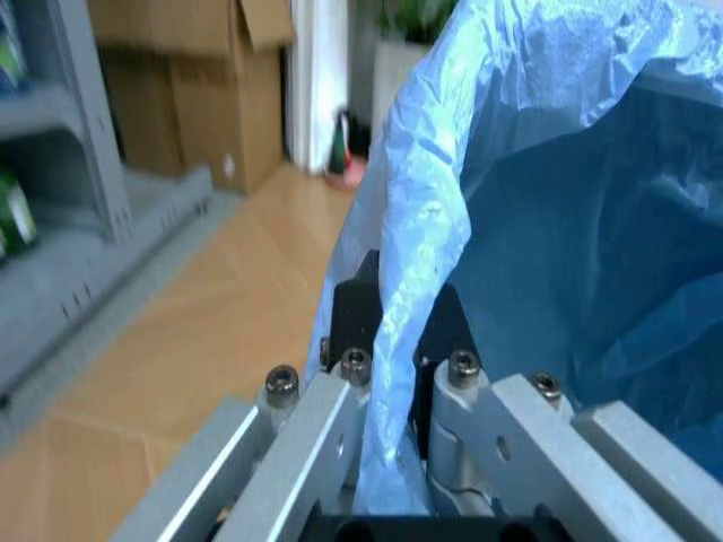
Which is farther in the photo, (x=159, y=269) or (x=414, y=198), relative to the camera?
(x=159, y=269)

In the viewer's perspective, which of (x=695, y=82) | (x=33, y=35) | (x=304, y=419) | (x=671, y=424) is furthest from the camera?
(x=33, y=35)

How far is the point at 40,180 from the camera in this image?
88.9cm

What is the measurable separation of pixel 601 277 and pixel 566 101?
10.9cm

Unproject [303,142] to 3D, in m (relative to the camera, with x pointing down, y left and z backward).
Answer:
(-0.417, 0.237, -1.554)

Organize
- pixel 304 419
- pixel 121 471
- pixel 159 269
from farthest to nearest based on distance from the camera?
pixel 159 269, pixel 121 471, pixel 304 419

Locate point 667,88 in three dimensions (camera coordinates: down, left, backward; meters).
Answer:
(-0.051, -0.115, -0.134)

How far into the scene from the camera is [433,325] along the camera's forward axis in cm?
10.5

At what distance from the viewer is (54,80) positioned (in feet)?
2.469

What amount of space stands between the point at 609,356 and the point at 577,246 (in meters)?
0.057

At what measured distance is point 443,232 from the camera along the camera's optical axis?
96mm

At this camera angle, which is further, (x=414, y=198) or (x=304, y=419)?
(x=414, y=198)

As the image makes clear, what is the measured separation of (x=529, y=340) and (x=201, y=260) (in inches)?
39.15

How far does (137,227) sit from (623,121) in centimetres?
105.2

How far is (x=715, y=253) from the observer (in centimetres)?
17.3

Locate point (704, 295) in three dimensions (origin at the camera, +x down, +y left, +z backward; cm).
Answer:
(0.8, -17.4, -18.2)

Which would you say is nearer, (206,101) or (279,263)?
(279,263)

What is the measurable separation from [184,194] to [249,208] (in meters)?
0.226

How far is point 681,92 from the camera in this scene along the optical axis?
0.134 m

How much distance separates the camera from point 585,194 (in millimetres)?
188

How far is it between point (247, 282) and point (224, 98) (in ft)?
1.852

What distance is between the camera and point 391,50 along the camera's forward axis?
1.382m

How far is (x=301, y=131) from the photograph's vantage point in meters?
1.547
